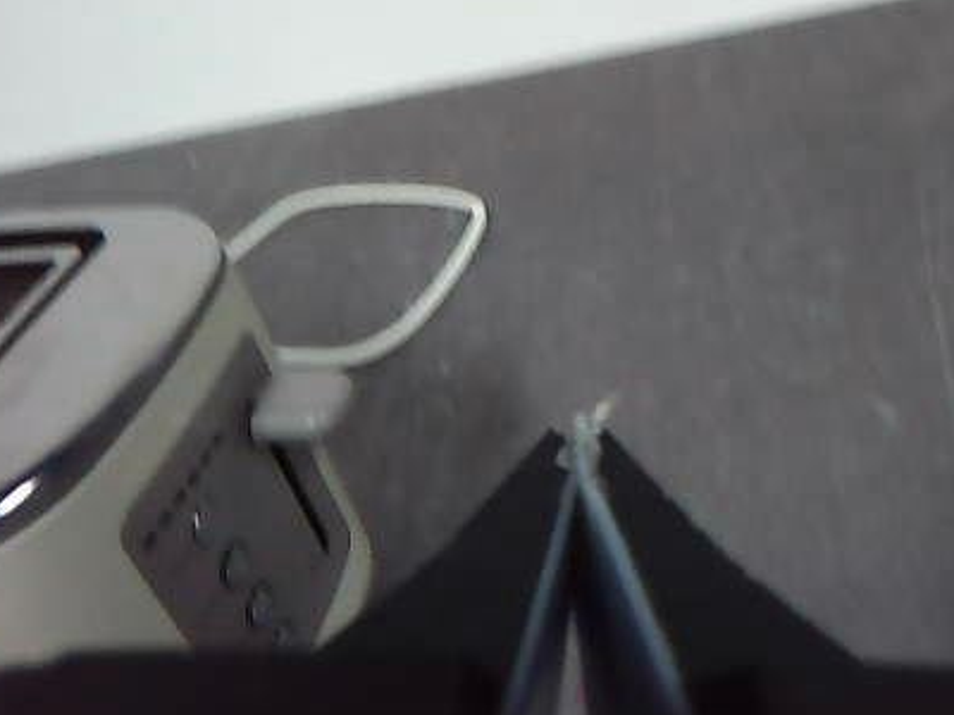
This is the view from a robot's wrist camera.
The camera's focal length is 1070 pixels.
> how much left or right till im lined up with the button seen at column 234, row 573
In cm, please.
10.9cm to the left
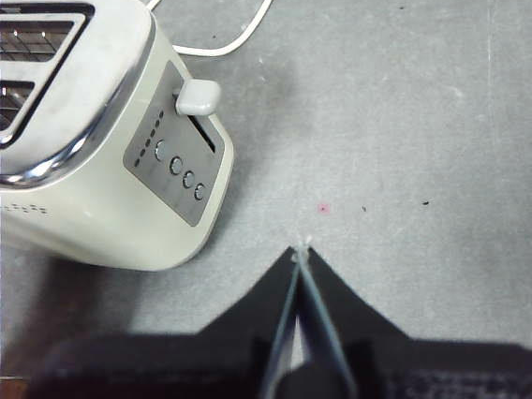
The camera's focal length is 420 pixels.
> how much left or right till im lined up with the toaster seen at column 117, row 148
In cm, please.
10.9cm to the left
